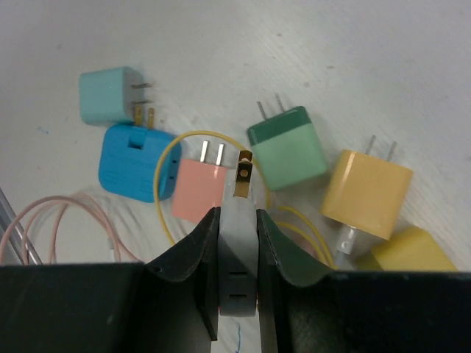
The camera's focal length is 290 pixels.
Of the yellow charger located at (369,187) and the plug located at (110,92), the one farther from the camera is the plug.
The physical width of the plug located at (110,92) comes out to 1.9 in.
